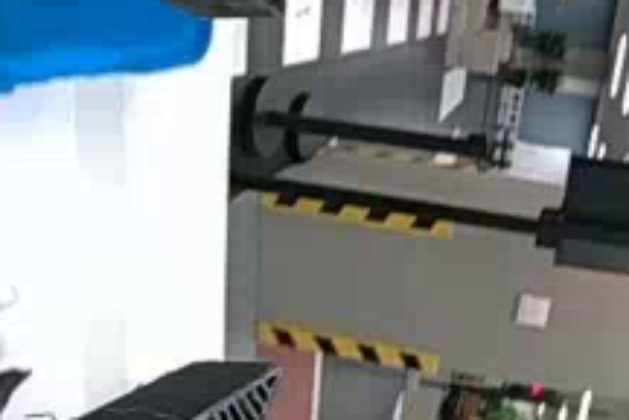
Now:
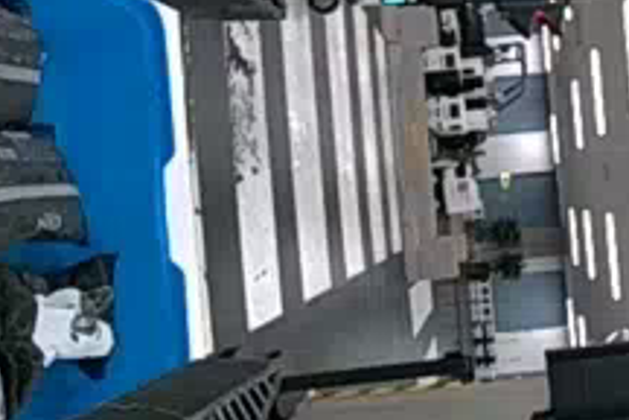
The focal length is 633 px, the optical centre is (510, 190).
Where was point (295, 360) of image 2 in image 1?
[322, 107]
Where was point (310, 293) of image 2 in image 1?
[347, 47]
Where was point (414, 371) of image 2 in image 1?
[436, 144]
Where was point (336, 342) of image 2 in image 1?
[365, 103]
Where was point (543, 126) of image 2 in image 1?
out of view
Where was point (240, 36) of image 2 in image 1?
out of view
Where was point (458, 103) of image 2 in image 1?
out of view
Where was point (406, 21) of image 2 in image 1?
out of view
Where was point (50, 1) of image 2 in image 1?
out of view
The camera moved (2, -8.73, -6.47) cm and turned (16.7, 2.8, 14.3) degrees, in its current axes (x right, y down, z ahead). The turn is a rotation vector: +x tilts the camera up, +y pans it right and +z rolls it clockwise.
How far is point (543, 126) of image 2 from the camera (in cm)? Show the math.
Same point in image 1: out of view, so can't triangulate
Depth ~ 1280.7 cm
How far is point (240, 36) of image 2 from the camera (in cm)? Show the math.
Same point in image 1: out of view, so can't triangulate
Depth ~ 274.2 cm
